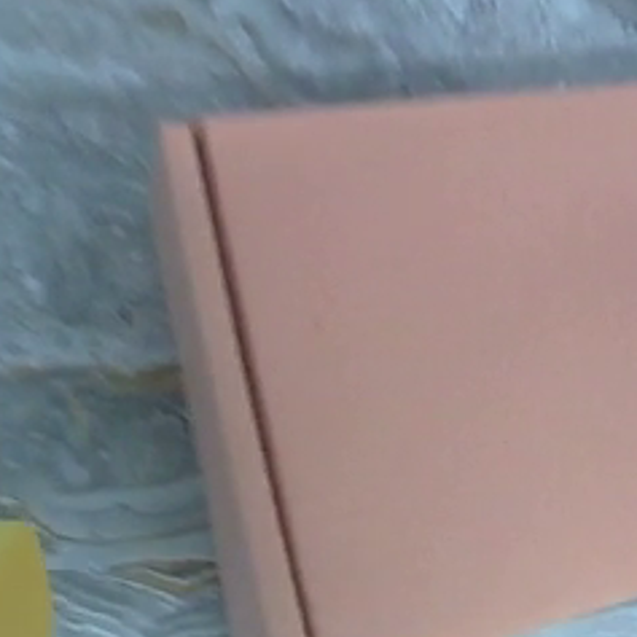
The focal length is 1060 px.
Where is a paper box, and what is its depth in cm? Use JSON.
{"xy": [552, 358], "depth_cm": 20.1}
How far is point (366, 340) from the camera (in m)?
0.190
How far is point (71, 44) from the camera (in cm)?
24.0
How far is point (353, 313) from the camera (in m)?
0.192
